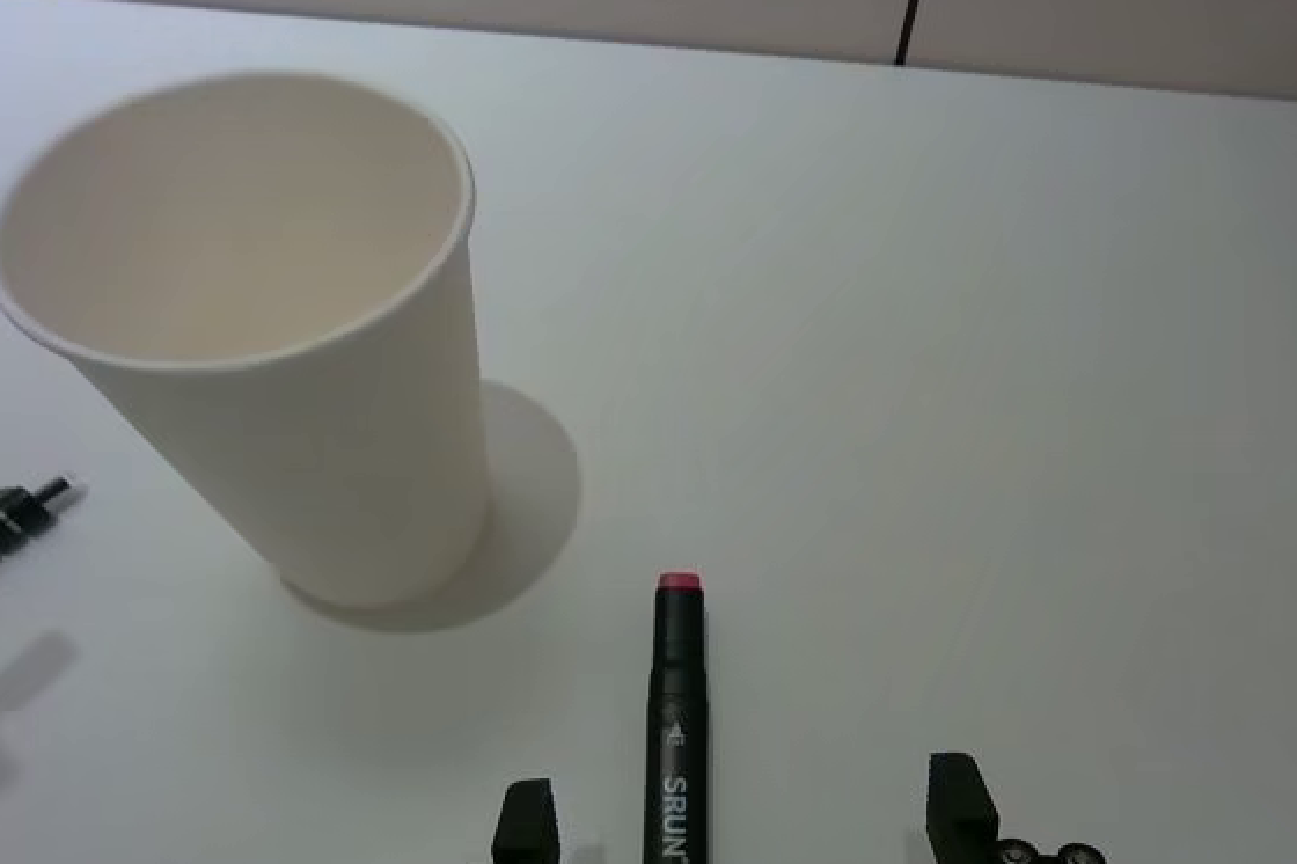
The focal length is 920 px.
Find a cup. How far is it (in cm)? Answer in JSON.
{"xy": [262, 318], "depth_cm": 23.2}
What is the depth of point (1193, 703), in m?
0.272
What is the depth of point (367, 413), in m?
0.188
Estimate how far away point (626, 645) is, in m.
0.268
